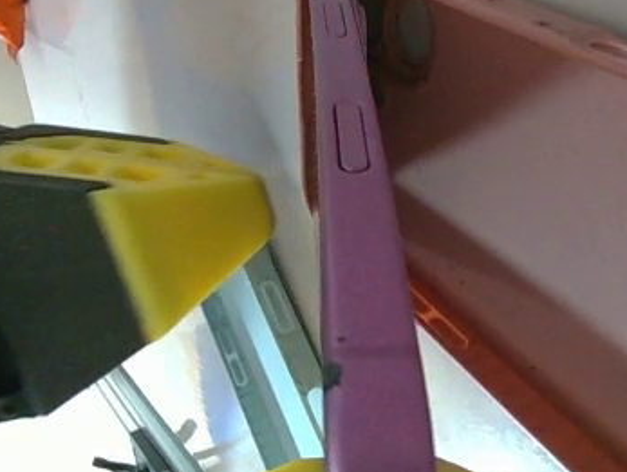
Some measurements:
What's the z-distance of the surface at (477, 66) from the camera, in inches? 5.1 inches
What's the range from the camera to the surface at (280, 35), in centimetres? 20.6 centimetres
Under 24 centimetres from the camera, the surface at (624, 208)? Yes
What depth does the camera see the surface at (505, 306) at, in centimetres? 13.8 centimetres
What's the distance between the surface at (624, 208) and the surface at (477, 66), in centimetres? 3.9 centimetres
